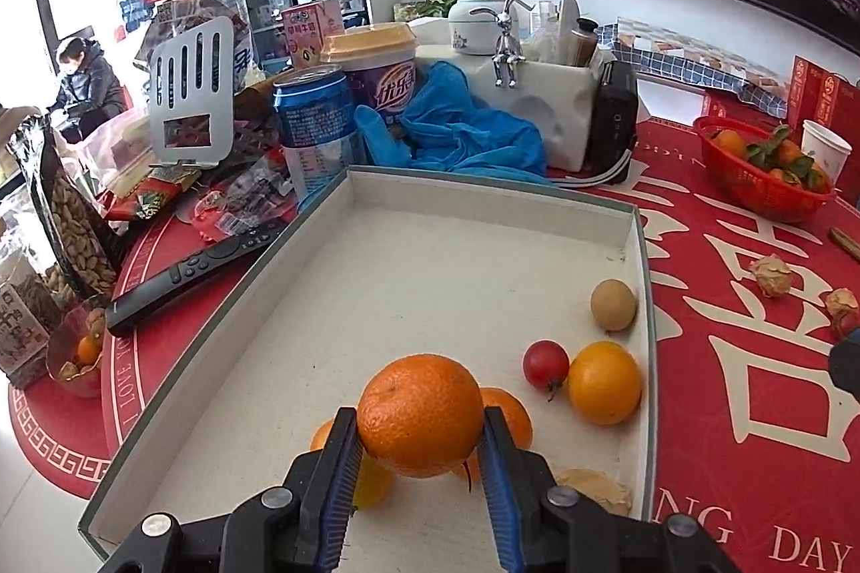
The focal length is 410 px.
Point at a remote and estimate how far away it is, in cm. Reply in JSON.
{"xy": [193, 275], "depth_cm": 25.8}
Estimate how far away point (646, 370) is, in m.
0.15
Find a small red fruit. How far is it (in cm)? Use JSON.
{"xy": [544, 363], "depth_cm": 17.4}
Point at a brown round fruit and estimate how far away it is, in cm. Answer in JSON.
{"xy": [614, 305], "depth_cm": 19.3}
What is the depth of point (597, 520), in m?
0.07
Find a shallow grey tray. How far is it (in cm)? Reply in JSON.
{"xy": [494, 188], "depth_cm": 26.2}
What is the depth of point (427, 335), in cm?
21.6
